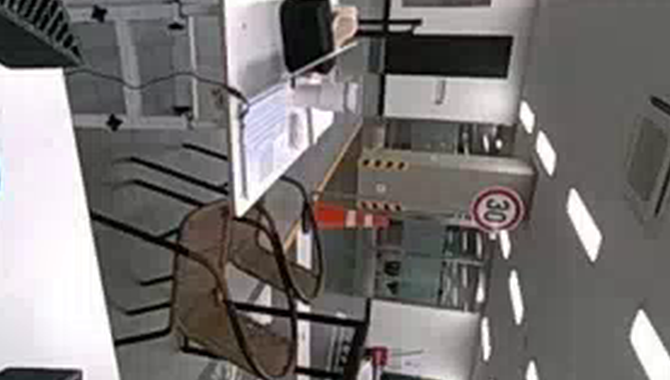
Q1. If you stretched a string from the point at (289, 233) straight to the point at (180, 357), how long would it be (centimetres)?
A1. 231 centimetres

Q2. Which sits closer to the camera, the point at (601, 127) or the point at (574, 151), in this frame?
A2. The point at (601, 127)

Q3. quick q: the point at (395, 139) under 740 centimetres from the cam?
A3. No

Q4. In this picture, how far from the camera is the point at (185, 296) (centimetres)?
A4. 167 centimetres

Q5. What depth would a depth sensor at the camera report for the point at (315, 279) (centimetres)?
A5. 229 centimetres

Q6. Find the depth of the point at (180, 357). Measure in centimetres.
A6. 262 centimetres

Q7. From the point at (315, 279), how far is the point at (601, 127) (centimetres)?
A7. 427 centimetres

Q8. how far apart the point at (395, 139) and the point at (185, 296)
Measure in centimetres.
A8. 946 centimetres

